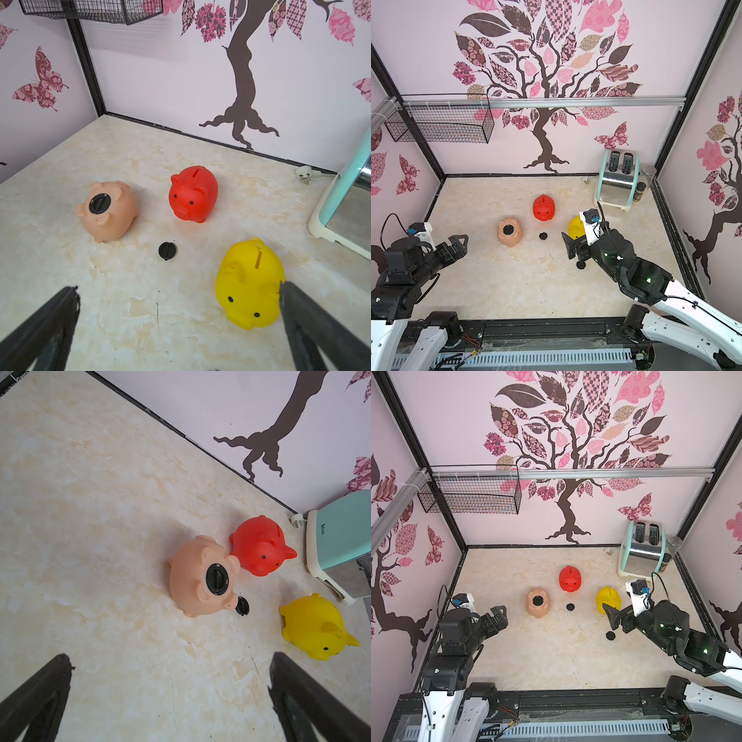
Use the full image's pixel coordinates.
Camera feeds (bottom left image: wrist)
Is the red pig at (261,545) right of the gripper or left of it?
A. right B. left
A.
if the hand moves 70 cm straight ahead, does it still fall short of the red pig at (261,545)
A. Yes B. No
B.
